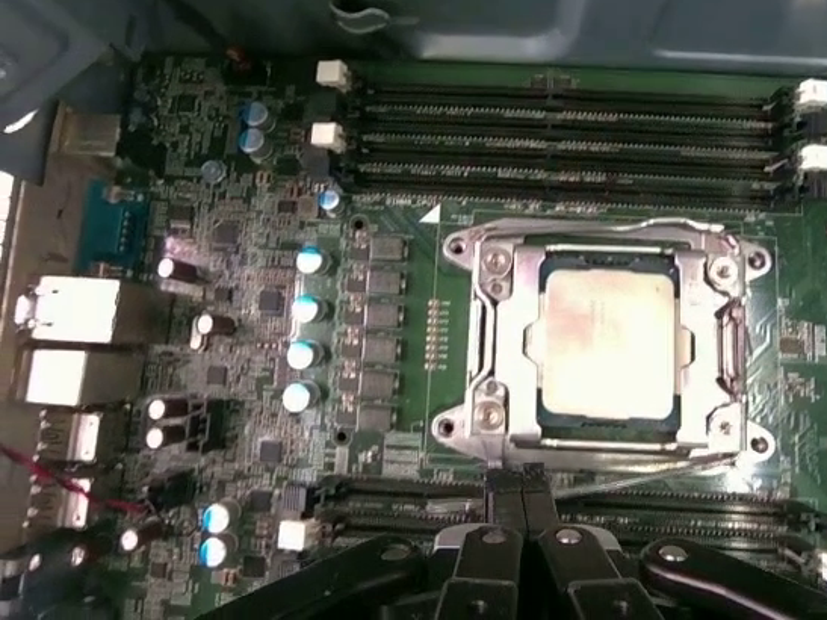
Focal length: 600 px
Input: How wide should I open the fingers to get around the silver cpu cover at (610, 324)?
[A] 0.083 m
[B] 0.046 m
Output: [A] 0.083 m
